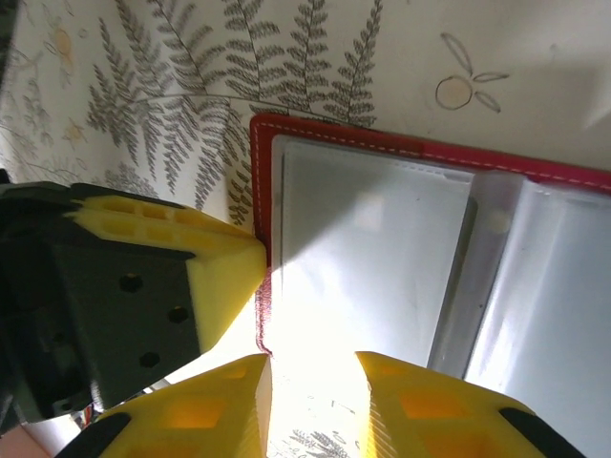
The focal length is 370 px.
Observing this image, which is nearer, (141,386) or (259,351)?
(141,386)

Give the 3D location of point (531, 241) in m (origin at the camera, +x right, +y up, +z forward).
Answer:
(0.053, -0.003, 0.088)

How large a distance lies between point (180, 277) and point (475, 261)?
81 millimetres

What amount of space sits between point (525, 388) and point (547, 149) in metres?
0.07

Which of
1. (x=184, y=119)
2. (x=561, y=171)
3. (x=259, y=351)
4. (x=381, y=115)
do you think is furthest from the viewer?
(x=259, y=351)

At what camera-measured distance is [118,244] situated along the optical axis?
3.99 inches

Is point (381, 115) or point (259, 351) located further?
point (259, 351)

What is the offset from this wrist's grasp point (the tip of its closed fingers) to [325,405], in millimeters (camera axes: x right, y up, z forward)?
(6, -41, 69)

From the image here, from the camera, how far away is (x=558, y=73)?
7.9 cm

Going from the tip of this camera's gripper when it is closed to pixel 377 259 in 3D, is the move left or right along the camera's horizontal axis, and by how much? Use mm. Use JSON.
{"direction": "right", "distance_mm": 20}

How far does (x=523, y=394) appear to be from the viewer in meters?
0.10

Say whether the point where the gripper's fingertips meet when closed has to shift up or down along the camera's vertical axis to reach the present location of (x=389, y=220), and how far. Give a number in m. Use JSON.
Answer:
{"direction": "up", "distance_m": 0.038}

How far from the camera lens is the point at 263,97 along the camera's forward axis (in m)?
0.12

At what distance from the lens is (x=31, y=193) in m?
0.11

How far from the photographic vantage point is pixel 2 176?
5.60 inches

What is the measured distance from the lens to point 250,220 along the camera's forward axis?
0.15 m

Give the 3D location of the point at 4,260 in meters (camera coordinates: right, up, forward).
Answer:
(-0.076, -0.008, 0.092)

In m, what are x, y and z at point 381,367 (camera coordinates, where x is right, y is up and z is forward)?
(0.016, -0.030, 0.080)

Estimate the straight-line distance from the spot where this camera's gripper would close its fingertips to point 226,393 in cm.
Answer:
2.9

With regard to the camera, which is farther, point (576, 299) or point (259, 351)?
point (259, 351)

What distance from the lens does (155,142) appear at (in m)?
0.16

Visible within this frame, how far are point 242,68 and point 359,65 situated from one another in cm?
4.3

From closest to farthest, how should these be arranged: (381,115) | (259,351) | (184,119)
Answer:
(381,115), (184,119), (259,351)

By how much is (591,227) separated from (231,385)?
0.280ft

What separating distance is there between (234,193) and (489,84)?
0.313 ft

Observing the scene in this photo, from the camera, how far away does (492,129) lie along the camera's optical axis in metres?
0.09

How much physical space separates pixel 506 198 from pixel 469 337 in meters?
0.04
